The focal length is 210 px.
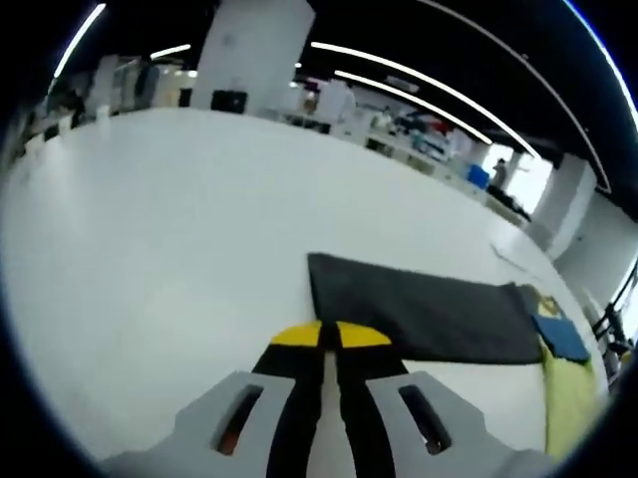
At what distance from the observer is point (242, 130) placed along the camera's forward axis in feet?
1.89

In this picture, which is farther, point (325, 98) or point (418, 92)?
point (418, 92)

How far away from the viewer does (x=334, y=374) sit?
0.11 metres

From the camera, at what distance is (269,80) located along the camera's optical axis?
2.00 meters

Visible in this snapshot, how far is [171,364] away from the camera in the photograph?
7.6cm

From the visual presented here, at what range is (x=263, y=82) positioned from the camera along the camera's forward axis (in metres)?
1.95

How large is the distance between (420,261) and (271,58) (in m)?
2.76

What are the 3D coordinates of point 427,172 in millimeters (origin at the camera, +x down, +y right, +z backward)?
(-710, 1161, -2201)

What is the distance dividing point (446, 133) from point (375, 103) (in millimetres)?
2245

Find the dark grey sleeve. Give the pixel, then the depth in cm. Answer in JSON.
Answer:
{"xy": [430, 314], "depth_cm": 16.7}

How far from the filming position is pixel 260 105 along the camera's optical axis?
2085 millimetres

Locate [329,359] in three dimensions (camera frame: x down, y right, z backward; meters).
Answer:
(0.075, 0.001, -0.110)

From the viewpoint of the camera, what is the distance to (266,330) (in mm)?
120

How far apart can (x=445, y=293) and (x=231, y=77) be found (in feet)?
8.73

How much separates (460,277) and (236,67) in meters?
2.67

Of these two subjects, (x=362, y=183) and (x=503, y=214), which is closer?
(x=362, y=183)

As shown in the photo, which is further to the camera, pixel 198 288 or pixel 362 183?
pixel 362 183

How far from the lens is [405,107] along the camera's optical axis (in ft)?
16.14
